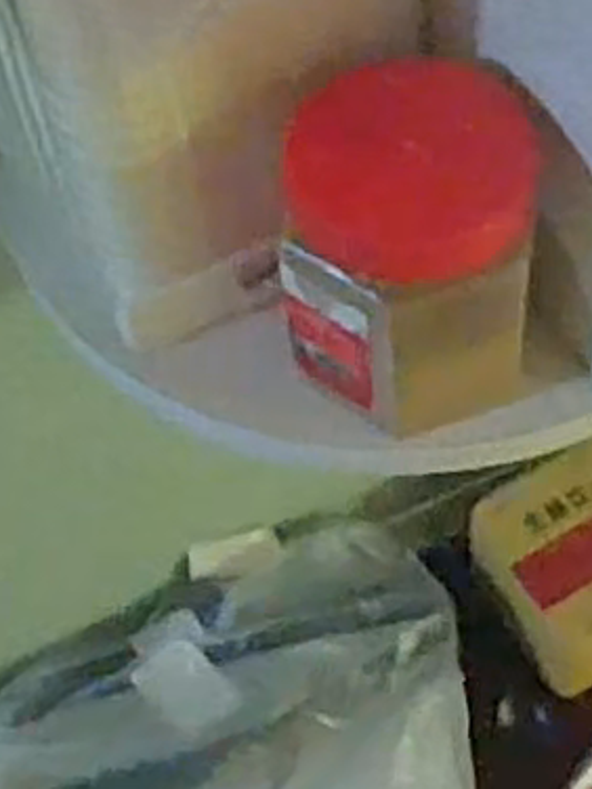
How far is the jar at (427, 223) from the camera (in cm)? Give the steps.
Endpoints: (410, 58), (410, 436)
Physical size ≈ 11.4 cm
Size in the image = 436 - 58 = 378 px
Focal length ≈ 1400 px
Depth = focal length · physical size / size in the image = 1400 · 11.4 / 378 = 42.2 cm
